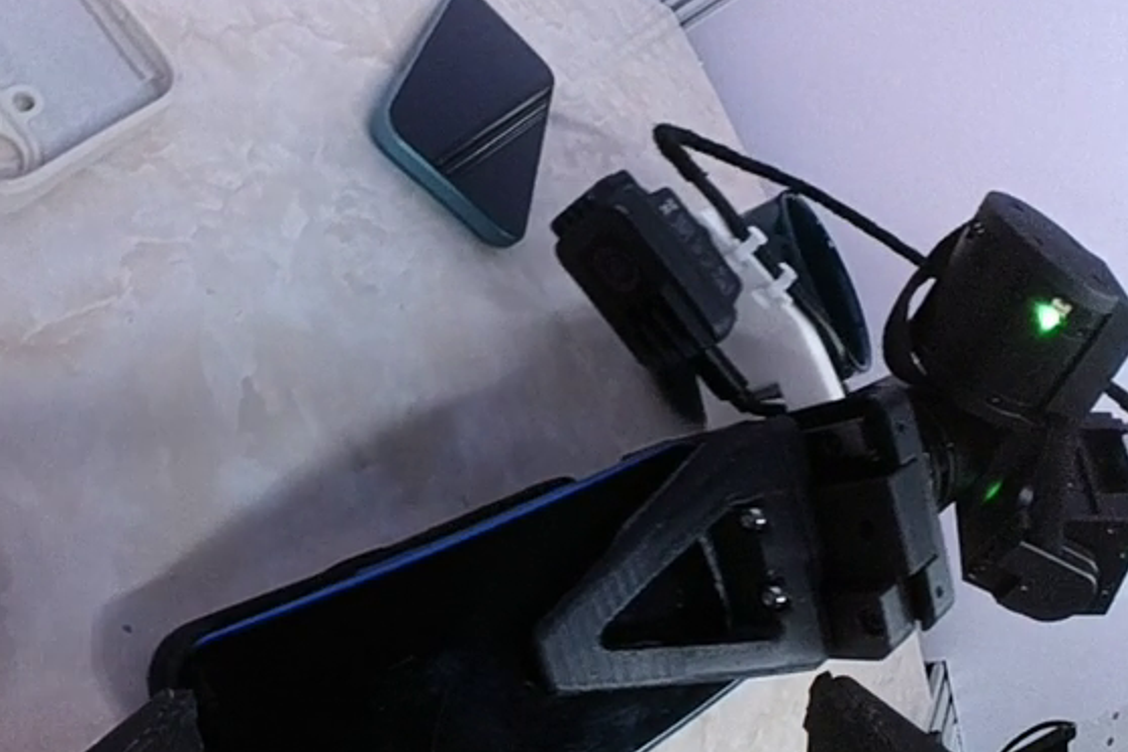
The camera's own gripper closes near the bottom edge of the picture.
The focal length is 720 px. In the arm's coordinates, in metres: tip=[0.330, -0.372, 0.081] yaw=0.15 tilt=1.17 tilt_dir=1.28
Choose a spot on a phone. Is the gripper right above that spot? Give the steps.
Phone: at (379, 710)
Going straight down, the gripper lands at: (323, 734)
Error right in the image ≈ 0.011 m
Error up in the image ≈ 0.005 m
Image right, in the arm's axes = (cos(yaw), sin(yaw)) = (cos(0.15), sin(0.15)) = (0.989, 0.149)
Image up, in the arm's axes = (-sin(yaw), cos(yaw)) = (-0.149, 0.989)
Move = error right × image right + error up × image up = 0.011 × (0.989, 0.149) + 0.005 × (-0.149, 0.989) = (0.010, 0.007) m
Target = tip + move = (0.330, -0.372) + (0.010, 0.007) = (0.340, -0.365) m
Length of the move = √(0.010² + 0.007²) = 0.012 m
Lined up (within 0.02 m)? 0.012 < 0.02, so yes
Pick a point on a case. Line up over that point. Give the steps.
Case: at (5, 63)
Going straight down, the gripper lands at: (323, 734)
Error right in the image ≈ -0.107 m
Error up in the image ≈ 0.140 m
Image right, in the arm's axes = (cos(yaw), sin(yaw)) = (cos(0.15), sin(0.15)) = (0.989, 0.149)
Image up, in the arm's axes = (-sin(yaw), cos(yaw)) = (-0.149, 0.989)
Move = error right × image right + error up × image up = -0.107 × (0.989, 0.149) + 0.140 × (-0.149, 0.989) = (-0.127, 0.123) m
Target = tip + move = (0.330, -0.372) + (-0.127, 0.123) = (0.203, -0.249) m
Length of the move = √((-0.127)² + 0.123²) = 0.177 m
Already lined up (within 0.02 m)? 0.177 ≥ 0.02, so no
